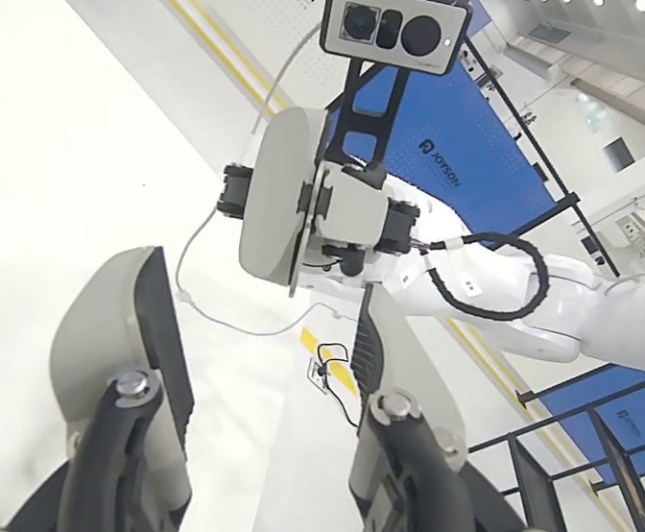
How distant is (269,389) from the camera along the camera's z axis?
0.515 metres

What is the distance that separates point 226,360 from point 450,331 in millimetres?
3461

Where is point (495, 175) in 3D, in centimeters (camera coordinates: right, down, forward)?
(115.1, -60.1, 322.0)

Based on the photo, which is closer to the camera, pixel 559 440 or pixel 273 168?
pixel 273 168

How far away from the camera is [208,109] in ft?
8.051

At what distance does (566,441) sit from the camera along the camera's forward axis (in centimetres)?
427.1

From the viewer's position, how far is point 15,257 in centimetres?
32.7

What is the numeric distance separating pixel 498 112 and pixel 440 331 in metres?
1.568

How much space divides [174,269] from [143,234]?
4.8 cm

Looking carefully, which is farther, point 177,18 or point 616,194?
point 616,194

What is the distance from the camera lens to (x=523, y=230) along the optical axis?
133.68 inches

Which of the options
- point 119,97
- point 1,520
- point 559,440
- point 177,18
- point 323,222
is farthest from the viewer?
point 559,440

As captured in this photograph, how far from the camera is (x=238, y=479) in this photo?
40.8cm

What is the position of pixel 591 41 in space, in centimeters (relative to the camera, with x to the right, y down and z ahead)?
(407.8, -339.6, 739.7)

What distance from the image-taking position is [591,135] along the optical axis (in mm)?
6490

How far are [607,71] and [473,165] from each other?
5377 millimetres

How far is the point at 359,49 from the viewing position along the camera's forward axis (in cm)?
23.4

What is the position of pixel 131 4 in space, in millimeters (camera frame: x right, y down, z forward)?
(-978, -1348, 2333)

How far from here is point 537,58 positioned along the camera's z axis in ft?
24.398

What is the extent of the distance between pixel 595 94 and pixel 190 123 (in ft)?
22.176

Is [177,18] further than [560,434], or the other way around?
[560,434]

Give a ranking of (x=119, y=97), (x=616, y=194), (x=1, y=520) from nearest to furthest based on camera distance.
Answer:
1. (x=1, y=520)
2. (x=119, y=97)
3. (x=616, y=194)

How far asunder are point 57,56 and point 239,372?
0.403 meters
